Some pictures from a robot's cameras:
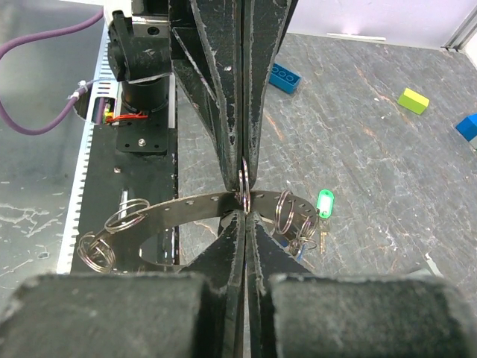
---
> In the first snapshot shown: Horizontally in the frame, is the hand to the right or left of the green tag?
left
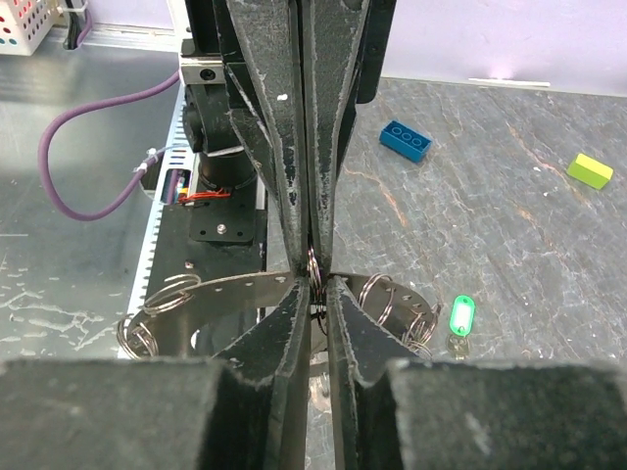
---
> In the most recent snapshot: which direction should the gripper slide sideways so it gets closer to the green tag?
right
